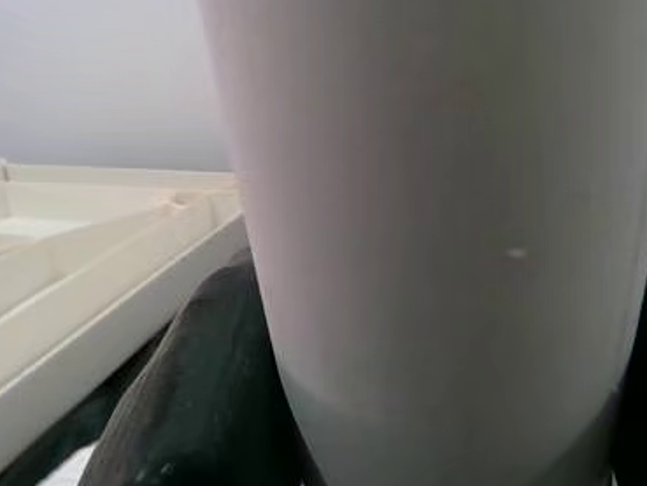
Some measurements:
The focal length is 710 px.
What's the 3D distance point (11, 448) to point (472, 434)?
12.8 in
When you look at this picture and think about how far things are from the camera, which would you say is nearer, point (25, 239) or point (11, 448)?
point (11, 448)
If you measured from the camera, would point (221, 225) or point (446, 307) be closer?
point (446, 307)
How far off is point (472, 434) from whoever took this picture?
2.3 in
How far does the camera sit from point (328, 383)?
2.4 in
Say the depth of point (597, 411).
2.5 in
how far apart point (221, 225) and point (597, 411)
20.1 in
What's the length of the vector from point (328, 383) to point (446, 307)?
0.5 in
